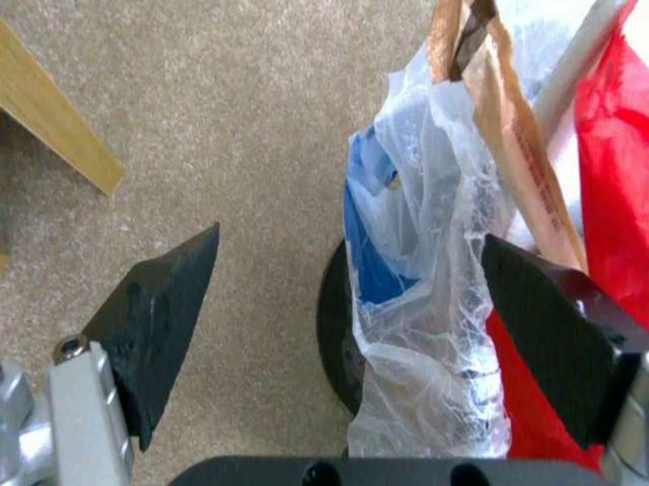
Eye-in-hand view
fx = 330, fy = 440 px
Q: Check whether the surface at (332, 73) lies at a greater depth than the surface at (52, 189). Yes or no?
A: yes
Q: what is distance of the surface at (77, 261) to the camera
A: 306 mm
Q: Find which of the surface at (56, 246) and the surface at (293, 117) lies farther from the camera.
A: the surface at (293, 117)
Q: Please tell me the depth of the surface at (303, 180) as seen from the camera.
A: 381 mm
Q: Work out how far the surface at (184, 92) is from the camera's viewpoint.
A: 349 mm
